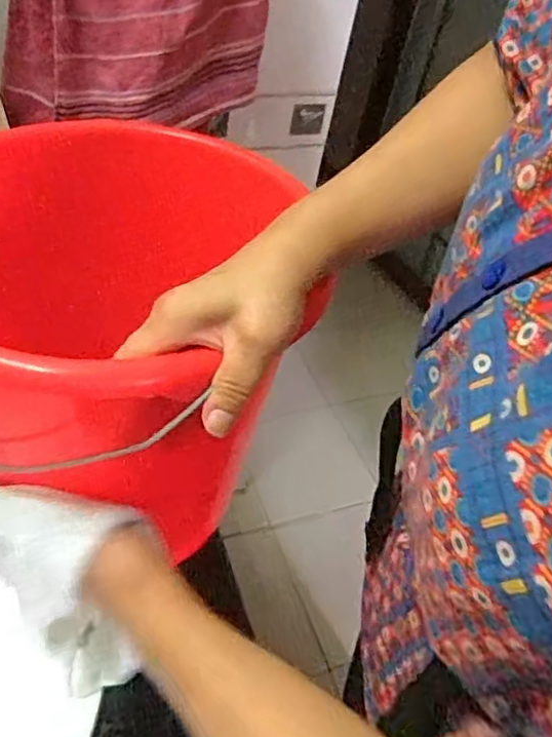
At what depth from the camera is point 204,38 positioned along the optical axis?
0.567m

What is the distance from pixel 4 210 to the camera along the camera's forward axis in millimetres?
473

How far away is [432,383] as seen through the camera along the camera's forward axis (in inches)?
12.59

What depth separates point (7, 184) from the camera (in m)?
0.469

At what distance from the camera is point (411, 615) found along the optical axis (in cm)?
42.6

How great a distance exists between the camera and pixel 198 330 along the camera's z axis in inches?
12.34

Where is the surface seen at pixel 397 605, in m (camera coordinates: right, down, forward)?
(0.073, 0.145, 0.445)

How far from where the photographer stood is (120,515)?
39.5 centimetres

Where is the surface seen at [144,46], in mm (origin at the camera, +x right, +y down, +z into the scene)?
(-135, -327, 542)

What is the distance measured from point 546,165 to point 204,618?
29.6 cm

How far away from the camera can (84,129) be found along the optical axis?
49.5cm

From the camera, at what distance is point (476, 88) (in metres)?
0.380

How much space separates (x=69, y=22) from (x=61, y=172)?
162 mm

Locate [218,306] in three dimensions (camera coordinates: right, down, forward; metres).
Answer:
(-0.034, -0.038, 0.315)
